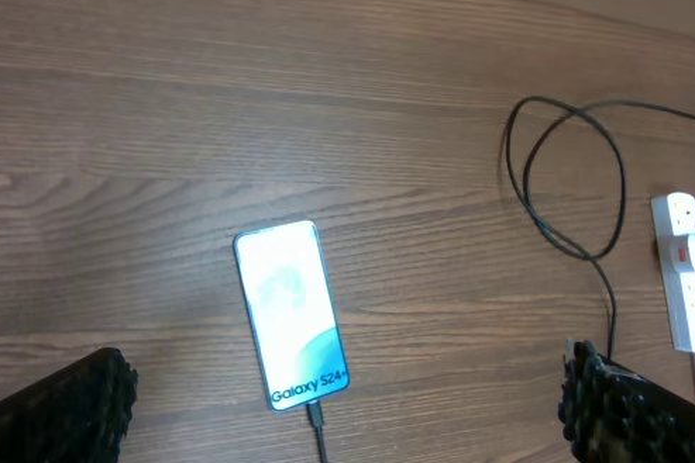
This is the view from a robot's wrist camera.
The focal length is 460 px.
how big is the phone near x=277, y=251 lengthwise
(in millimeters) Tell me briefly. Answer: The maximum extent of the phone near x=277, y=251 is roughly 157 mm.
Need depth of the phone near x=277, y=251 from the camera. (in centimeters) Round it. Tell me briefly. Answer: From where the picture was taken, the phone near x=277, y=251 is about 41 cm away.
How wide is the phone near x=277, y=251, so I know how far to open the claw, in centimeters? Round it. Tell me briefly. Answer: The span of the phone near x=277, y=251 from edge to edge is 7 cm.
